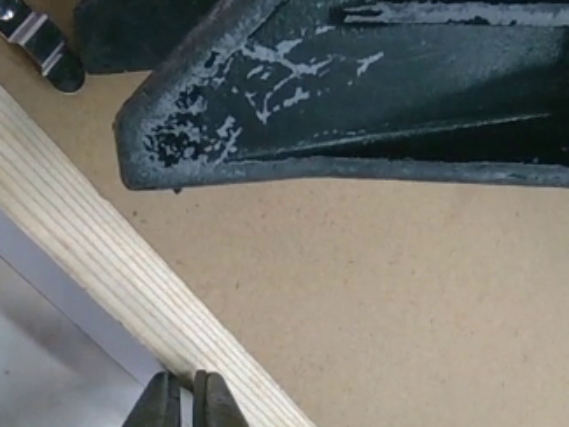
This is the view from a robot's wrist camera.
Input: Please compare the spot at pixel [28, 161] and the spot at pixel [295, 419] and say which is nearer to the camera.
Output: The spot at pixel [28, 161].
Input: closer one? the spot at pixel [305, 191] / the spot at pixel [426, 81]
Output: The spot at pixel [426, 81].
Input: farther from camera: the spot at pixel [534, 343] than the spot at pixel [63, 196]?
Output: Yes.
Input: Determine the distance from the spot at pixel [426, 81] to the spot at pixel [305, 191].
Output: 7.6 centimetres.
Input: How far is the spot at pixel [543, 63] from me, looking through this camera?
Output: 11.6 centimetres.
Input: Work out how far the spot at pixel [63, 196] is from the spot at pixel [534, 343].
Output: 19.7 centimetres.
